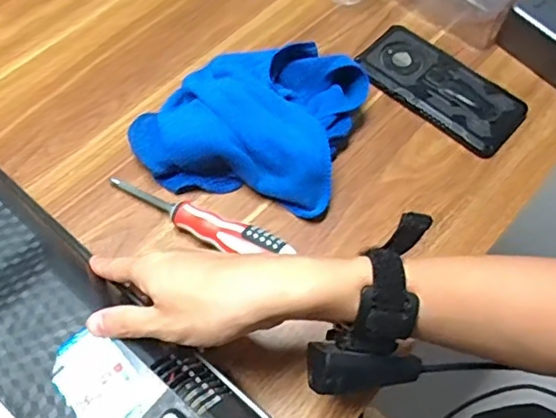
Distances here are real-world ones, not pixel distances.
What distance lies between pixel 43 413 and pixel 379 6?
1.745ft

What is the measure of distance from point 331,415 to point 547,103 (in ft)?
1.291

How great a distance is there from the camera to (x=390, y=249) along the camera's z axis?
35.6 centimetres

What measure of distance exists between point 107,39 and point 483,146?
404 millimetres

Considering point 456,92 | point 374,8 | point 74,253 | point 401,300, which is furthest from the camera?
point 374,8

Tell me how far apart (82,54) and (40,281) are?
296 mm

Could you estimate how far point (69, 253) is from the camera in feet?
1.453

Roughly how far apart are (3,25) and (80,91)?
13.5 cm

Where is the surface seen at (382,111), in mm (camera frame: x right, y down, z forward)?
(105, -98, 577)

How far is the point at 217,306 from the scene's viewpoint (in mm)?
341

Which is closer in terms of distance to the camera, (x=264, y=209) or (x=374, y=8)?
(x=264, y=209)

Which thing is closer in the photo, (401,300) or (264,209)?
(401,300)

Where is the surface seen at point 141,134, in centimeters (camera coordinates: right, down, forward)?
(-11.9, -6.5, 50.6)

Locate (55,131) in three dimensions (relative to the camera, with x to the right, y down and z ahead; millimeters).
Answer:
(-213, -74, 553)

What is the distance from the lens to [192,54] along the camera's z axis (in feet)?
1.996

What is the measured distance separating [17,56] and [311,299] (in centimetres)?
45.2

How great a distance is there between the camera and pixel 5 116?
555 millimetres

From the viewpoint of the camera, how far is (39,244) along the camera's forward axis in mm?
434

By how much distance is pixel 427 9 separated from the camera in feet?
2.141

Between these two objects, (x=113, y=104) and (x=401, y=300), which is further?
(x=113, y=104)

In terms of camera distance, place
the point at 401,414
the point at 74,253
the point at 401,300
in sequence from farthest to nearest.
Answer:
the point at 401,414 → the point at 74,253 → the point at 401,300

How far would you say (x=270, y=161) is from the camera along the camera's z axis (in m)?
0.496

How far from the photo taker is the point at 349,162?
54.6cm
